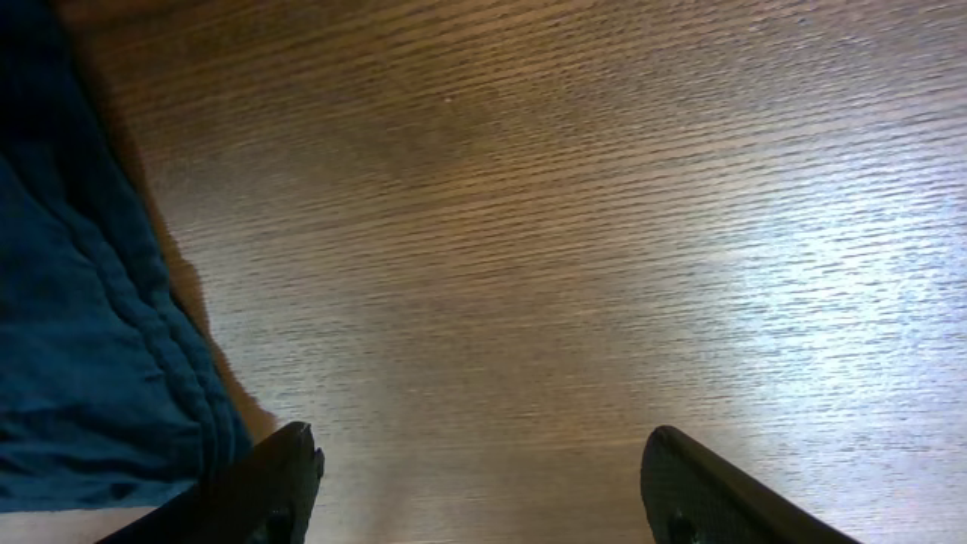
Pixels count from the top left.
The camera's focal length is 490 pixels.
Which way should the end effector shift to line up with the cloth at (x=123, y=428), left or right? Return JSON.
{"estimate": "left"}

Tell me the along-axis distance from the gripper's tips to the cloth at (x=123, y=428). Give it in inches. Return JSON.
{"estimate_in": 3.6}

